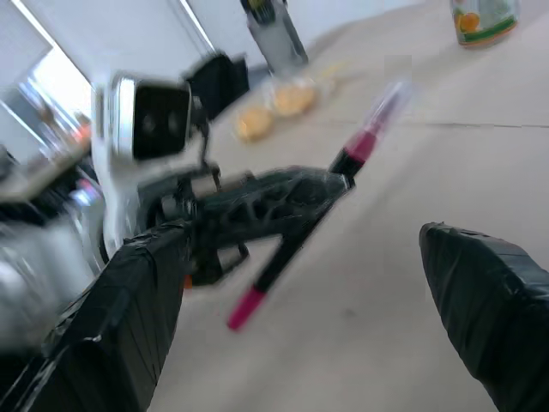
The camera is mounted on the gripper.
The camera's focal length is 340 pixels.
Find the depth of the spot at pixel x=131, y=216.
168 millimeters

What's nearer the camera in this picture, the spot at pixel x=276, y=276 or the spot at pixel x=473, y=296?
The spot at pixel x=473, y=296

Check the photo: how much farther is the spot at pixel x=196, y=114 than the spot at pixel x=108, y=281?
135 millimeters

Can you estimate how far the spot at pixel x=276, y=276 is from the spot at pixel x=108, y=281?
123 millimeters

